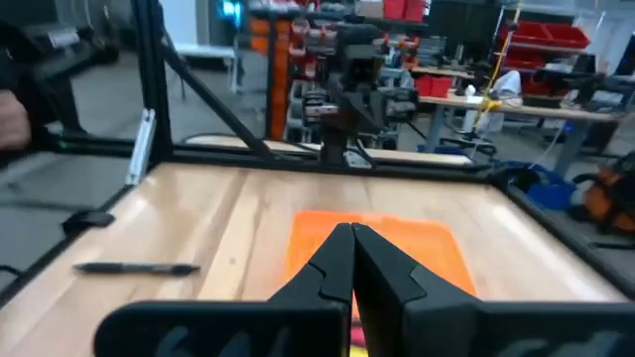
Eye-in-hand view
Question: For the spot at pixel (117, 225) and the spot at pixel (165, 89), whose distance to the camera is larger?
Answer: the spot at pixel (165, 89)

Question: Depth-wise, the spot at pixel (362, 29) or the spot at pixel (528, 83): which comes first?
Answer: the spot at pixel (362, 29)

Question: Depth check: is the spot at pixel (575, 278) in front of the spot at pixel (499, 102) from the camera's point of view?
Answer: yes

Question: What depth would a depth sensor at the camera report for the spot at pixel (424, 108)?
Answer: approx. 246.8 cm

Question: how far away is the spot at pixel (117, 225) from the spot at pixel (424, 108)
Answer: approx. 237.7 cm

